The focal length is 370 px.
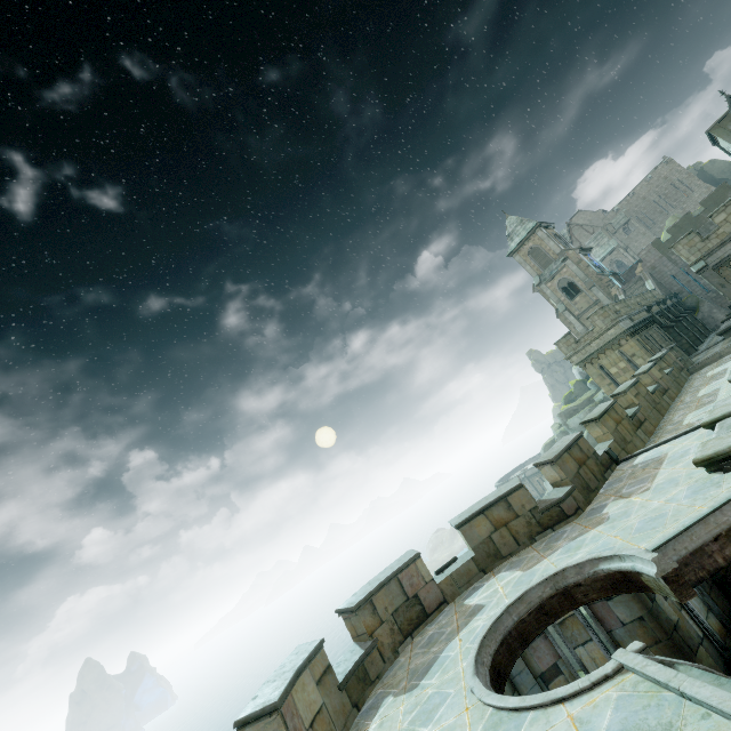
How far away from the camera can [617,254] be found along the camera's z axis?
65.6 meters

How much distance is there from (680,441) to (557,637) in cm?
1781

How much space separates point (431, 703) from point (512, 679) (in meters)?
4.51

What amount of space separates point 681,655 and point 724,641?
1.85 meters

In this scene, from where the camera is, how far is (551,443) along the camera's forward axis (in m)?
51.7

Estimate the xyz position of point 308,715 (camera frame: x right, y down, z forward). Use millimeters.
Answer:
(-938, 5810, 6066)

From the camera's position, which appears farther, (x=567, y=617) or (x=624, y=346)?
(x=624, y=346)

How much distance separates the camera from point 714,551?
5609mm

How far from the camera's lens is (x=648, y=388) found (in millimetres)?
17453

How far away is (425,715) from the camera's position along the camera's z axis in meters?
5.64

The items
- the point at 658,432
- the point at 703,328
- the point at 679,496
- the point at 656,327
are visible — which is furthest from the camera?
the point at 703,328

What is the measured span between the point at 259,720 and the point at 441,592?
558 centimetres

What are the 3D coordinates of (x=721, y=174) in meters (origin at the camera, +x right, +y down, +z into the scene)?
(63.09, -33.93, 64.81)

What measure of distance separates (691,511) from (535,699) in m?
4.37

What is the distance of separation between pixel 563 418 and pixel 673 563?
41.1 m

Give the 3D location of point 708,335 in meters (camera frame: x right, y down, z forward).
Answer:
(30.40, -2.68, 32.38)

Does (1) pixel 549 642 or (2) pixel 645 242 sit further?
(2) pixel 645 242

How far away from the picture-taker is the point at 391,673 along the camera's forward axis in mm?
7816

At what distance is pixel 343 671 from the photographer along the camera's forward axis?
751 cm

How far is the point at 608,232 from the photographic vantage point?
67.7 metres

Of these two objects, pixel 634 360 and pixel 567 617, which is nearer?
pixel 567 617

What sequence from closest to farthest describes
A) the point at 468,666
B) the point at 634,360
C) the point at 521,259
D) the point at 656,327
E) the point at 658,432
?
1. the point at 468,666
2. the point at 658,432
3. the point at 634,360
4. the point at 656,327
5. the point at 521,259

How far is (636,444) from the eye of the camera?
42.9 feet
